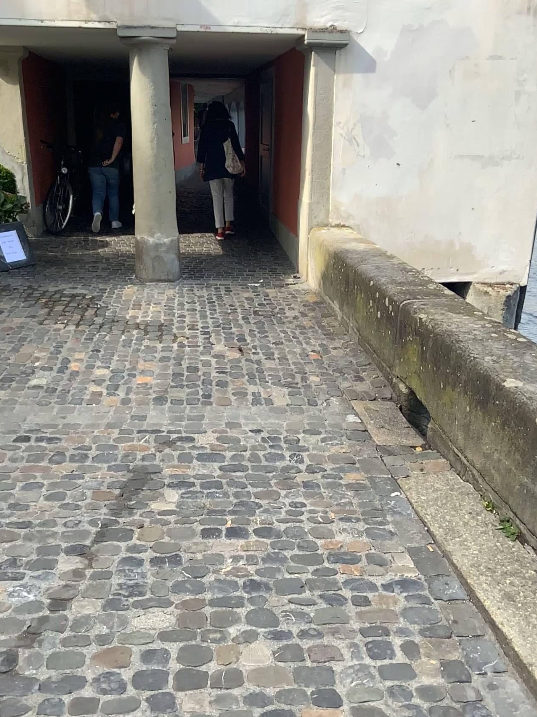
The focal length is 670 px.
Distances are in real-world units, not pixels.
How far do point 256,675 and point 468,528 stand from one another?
1173 millimetres

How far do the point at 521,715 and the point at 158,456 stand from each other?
6.38 ft

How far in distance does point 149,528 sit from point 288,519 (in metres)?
0.58

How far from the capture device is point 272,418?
149 inches

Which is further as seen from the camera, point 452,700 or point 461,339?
point 461,339

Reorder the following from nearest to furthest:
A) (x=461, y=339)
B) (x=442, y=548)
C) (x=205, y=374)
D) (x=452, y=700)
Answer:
1. (x=452, y=700)
2. (x=442, y=548)
3. (x=461, y=339)
4. (x=205, y=374)

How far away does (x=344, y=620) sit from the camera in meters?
2.28

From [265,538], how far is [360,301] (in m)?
2.49

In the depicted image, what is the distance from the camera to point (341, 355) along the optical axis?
16.0ft

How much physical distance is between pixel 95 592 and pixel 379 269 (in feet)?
9.68

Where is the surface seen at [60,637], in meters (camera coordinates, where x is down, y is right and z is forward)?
(0.87, -0.65, 2.13)

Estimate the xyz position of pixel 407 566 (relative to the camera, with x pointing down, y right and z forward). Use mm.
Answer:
(787, 527, 2560)

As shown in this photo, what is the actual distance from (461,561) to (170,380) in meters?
2.20

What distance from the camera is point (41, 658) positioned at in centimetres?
204

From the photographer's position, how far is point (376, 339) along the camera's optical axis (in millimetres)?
4609

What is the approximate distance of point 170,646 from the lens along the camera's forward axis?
2114 millimetres

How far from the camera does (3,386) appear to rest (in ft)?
13.4

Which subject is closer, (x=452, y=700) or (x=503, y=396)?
(x=452, y=700)

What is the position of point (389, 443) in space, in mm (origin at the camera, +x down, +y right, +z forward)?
(452, 640, 3589)

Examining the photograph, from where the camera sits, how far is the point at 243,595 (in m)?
2.37

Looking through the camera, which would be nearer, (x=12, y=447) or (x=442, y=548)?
(x=442, y=548)

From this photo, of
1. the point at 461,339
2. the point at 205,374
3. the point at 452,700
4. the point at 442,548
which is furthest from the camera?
the point at 205,374

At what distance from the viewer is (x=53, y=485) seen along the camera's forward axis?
118 inches
